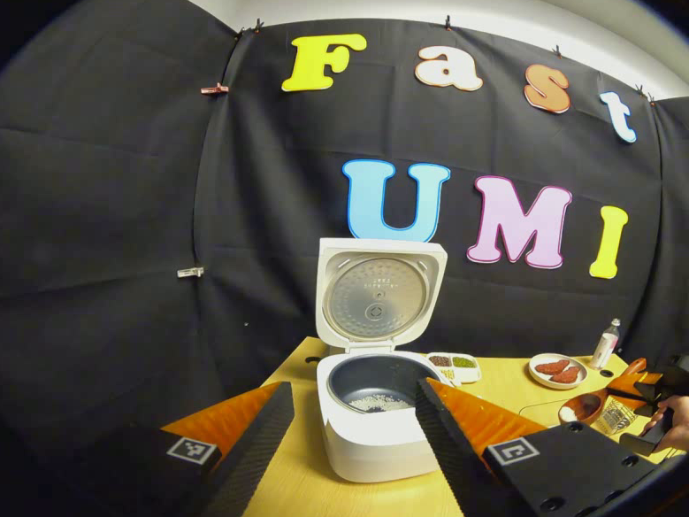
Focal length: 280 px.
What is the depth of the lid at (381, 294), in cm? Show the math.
True size: about 23.0 cm
Opposite edges: (315, 291), (436, 297)
Apparent size = sqrt((436 - 315)^2 + (297 - 291)^2) = 121 px
Distance = focal length * true size / apparent size = 280 * 23.0 / 121 = 53.2 cm
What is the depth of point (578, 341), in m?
0.760
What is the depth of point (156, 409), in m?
0.636
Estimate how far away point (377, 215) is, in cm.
84.4
